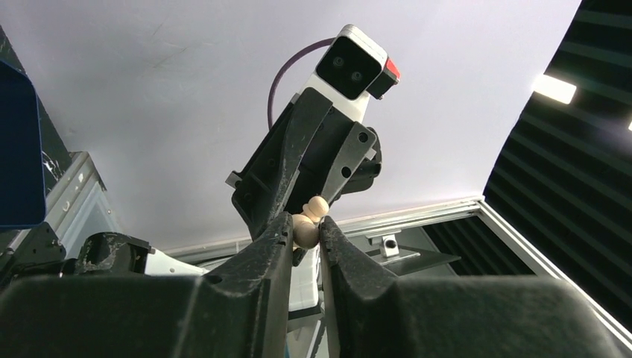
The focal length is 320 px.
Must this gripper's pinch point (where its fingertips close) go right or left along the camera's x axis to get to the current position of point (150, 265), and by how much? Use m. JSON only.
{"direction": "left", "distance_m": 0.205}

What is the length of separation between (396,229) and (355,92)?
686mm

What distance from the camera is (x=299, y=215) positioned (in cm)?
16.1

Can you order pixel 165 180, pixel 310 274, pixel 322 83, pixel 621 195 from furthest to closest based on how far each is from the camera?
1. pixel 621 195
2. pixel 165 180
3. pixel 310 274
4. pixel 322 83

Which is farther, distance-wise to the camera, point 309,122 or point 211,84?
point 211,84

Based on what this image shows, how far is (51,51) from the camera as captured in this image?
491mm

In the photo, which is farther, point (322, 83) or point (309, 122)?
point (322, 83)

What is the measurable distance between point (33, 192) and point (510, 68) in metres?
0.86

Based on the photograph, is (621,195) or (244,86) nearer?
(244,86)

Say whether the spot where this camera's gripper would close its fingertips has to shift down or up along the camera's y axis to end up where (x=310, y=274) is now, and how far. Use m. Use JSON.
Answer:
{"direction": "down", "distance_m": 0.119}

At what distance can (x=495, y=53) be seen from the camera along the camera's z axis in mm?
662

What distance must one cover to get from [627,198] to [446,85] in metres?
2.33

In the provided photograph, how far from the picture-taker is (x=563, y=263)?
2.51 m

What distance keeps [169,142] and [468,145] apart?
0.69 m

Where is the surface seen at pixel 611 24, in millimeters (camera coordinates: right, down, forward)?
(1980, -1032, 2100)

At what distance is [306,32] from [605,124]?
2.63 m

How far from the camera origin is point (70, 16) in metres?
0.47

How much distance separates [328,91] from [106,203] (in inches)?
23.73

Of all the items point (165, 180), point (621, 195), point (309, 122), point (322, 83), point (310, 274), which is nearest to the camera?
point (309, 122)

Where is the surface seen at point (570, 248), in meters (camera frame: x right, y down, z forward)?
(2.040, 0.521, 2.493)

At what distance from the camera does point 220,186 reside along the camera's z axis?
0.71m

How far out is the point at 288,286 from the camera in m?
0.11

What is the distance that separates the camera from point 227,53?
0.55 metres

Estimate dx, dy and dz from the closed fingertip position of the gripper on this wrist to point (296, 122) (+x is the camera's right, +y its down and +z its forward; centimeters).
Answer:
(-0.7, -5.8, 7.2)

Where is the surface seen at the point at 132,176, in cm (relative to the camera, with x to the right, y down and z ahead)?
(-36.2, -1.2, 65.2)

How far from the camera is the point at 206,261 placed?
801 millimetres

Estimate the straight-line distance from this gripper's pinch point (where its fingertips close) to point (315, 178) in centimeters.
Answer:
8.6
